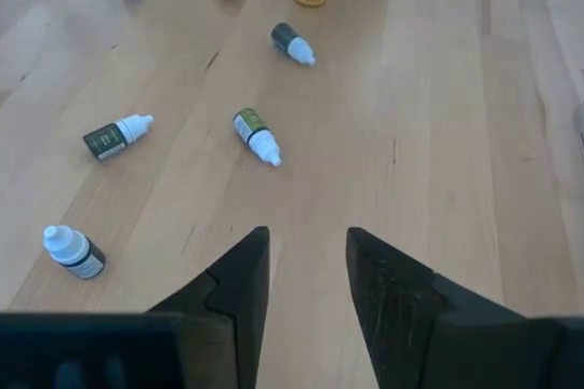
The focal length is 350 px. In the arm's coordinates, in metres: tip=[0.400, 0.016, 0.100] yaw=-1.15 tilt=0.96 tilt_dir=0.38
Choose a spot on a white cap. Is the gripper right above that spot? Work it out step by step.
White cap: at (135, 123)
Where the gripper would land: (280, 332)
Offset right in the picture ≈ -0.104 m
Offset up in the picture ≈ 0.133 m
Picture right, in the arm's axes = (cos(yaw), sin(yaw)) = (cos(-1.15), sin(-1.15)) = (0.408, -0.913)
Picture up, in the arm's axes = (-sin(yaw), cos(yaw)) = (0.913, 0.408)
Move = offset right × picture right + offset up × picture up = -0.104 × (0.408, -0.913) + 0.133 × (0.913, 0.408) = (0.079, 0.149) m
Target = tip + move = (0.400, 0.016) + (0.079, 0.149) = (0.479, 0.165) m
Distance to move = √(0.079² + 0.149²) = 0.169 m
Lined up (within 0.02 m)? 0.169 ≥ 0.02, so no
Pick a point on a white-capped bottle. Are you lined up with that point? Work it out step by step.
White-capped bottle: at (250, 125)
Where the gripper would land: (280, 332)
Offset right in the picture ≈ -0.023 m
Offset up in the picture ≈ 0.133 m
Picture right, in the arm's axes = (cos(yaw), sin(yaw)) = (cos(-1.15), sin(-1.15)) = (0.408, -0.913)
Picture up, in the arm's axes = (-sin(yaw), cos(yaw)) = (0.913, 0.408)
Move = offset right × picture right + offset up × picture up = -0.023 × (0.408, -0.913) + 0.133 × (0.913, 0.408) = (0.112, 0.075) m
Target = tip + move = (0.400, 0.016) + (0.112, 0.075) = (0.512, 0.091) m
Distance to move = √(0.112² + 0.075²) = 0.135 m
Lined up (within 0.02 m)? 0.135 ≥ 0.02, so no
